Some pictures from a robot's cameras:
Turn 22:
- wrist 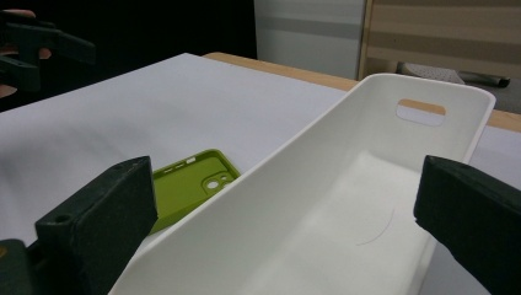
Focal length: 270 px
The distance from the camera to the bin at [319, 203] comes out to 248 mm.
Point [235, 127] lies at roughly 383 mm from the camera.
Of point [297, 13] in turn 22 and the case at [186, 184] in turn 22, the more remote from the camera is point [297, 13] in turn 22.
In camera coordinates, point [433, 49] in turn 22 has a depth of 1248 mm.
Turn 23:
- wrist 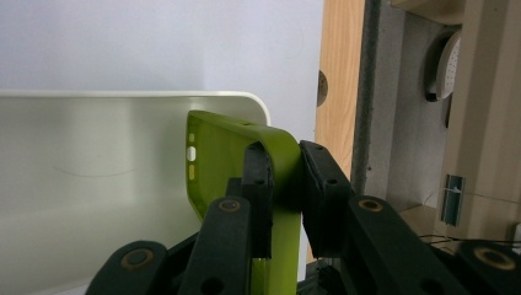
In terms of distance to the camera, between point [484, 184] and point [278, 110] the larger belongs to point [484, 184].
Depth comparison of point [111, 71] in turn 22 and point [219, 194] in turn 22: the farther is point [111, 71] in turn 22.
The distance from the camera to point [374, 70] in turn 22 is 1610 mm.
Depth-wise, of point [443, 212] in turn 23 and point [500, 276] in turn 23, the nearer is point [500, 276] in turn 23.
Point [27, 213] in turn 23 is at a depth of 188 mm.
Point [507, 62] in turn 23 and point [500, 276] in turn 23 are 1316 mm apart.
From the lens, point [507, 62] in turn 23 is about 979 mm away.
